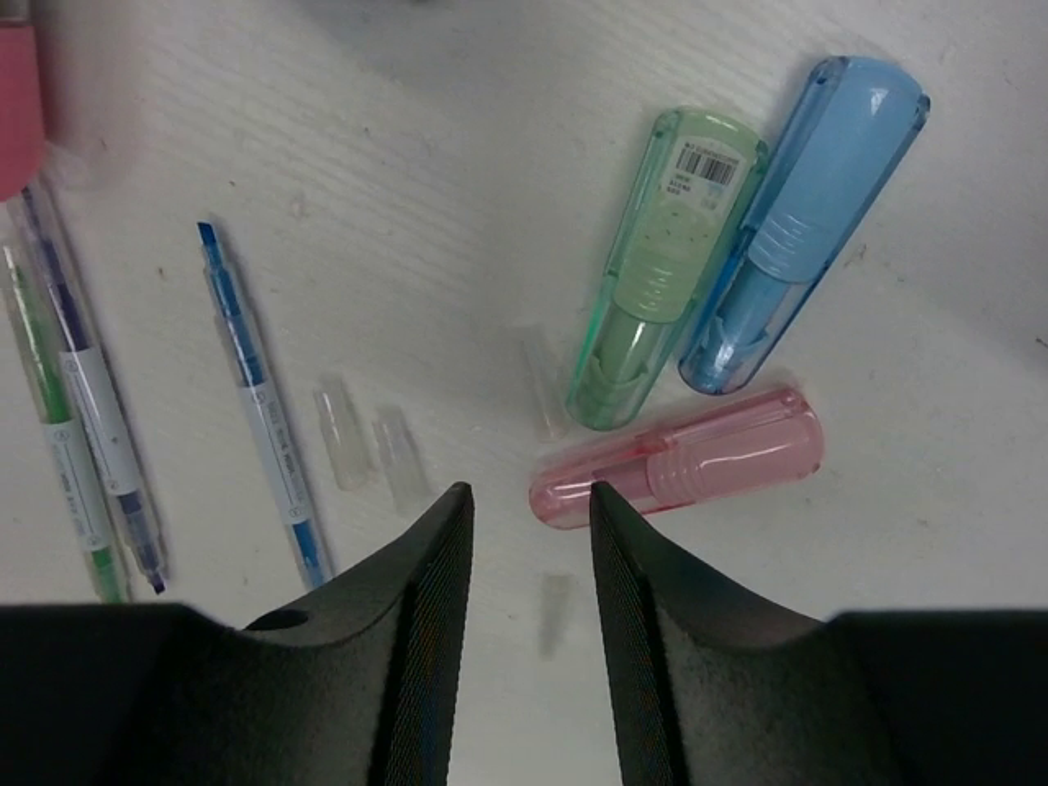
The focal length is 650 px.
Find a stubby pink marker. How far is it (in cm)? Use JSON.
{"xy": [680, 460], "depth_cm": 18.2}
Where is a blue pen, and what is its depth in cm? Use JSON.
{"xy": [259, 411], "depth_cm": 19.1}
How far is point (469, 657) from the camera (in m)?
0.239
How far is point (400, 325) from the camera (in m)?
0.179
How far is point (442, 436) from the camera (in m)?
0.195
